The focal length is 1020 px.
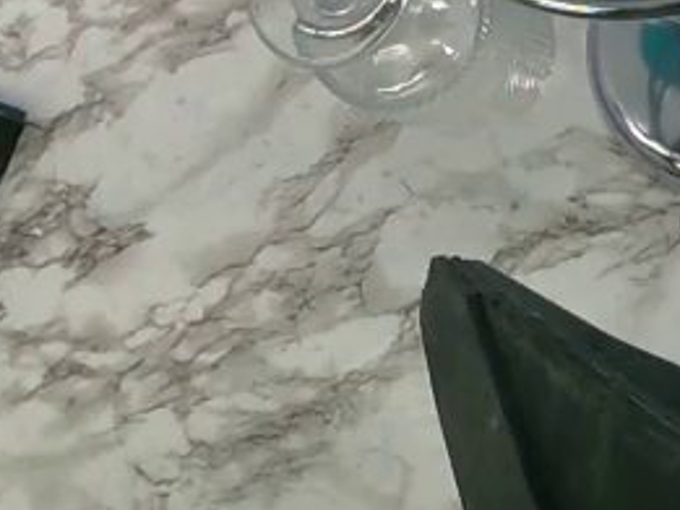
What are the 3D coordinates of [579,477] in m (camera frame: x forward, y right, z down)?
(0.103, 0.022, 0.021)

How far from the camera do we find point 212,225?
0.586m

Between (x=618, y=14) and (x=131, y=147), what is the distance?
0.406m

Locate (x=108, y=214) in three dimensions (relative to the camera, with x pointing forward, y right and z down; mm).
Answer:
(619, -143, -25)

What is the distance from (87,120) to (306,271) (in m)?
0.188

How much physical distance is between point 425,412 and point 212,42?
24.8 cm

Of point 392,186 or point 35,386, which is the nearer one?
point 392,186

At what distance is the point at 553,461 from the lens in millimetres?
109

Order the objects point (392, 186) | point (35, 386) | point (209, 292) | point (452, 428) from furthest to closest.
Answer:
point (35, 386)
point (209, 292)
point (392, 186)
point (452, 428)

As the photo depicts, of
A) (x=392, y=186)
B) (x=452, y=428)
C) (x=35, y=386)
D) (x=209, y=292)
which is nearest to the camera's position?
(x=452, y=428)

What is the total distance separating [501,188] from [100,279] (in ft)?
0.818

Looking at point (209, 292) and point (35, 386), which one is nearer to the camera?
point (209, 292)

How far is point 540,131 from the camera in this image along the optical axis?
20.17 inches

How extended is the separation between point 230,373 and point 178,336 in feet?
0.133

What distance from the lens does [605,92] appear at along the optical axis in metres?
0.486

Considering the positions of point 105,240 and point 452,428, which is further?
point 105,240

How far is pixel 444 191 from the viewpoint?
0.529 meters

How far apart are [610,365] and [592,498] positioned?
1.3cm

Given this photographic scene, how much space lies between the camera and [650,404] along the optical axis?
95mm

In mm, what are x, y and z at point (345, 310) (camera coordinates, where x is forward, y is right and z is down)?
(544, 1, 28)

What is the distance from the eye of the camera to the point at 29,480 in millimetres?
619

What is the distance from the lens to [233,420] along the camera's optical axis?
1.850 feet

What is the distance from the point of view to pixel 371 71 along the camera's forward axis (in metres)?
0.328
